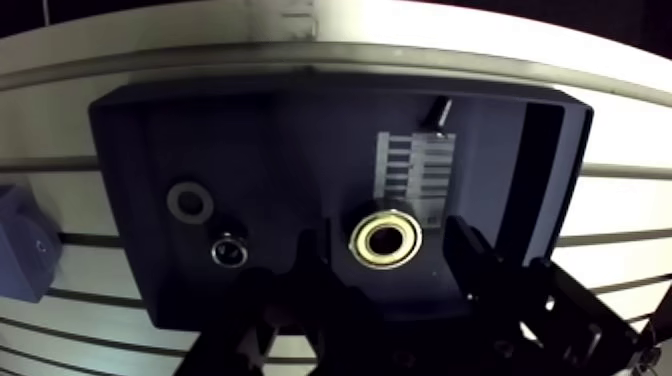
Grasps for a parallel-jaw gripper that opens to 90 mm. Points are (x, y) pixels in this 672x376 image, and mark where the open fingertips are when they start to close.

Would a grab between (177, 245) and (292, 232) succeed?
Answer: Yes

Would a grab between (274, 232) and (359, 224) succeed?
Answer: No

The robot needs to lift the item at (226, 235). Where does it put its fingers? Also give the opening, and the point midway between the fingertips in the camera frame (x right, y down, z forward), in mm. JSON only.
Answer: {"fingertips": [[194, 228], [270, 253]], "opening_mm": 40, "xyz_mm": [-44, 24, 185]}

